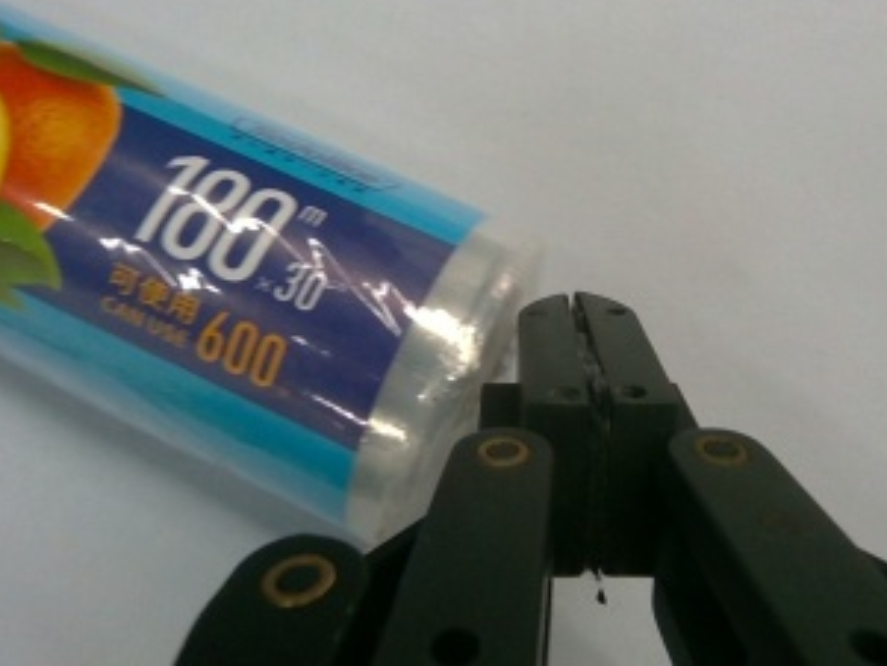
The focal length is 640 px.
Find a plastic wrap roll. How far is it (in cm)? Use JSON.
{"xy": [254, 293], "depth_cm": 8.9}
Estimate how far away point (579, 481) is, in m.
0.079
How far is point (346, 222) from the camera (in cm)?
9.2
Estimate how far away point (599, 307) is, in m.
0.114
